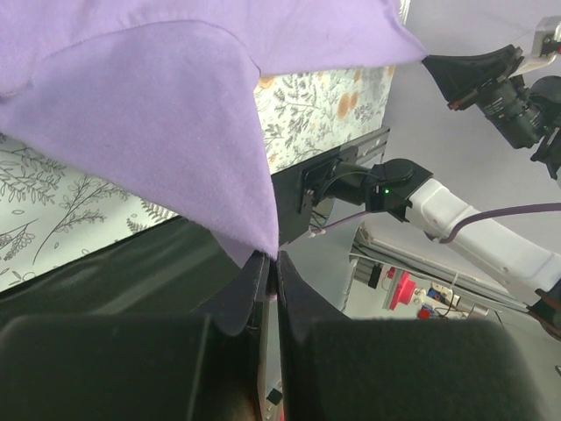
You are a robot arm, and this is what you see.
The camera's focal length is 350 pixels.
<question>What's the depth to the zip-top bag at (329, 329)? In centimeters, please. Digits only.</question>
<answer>Zip-top bag not visible</answer>
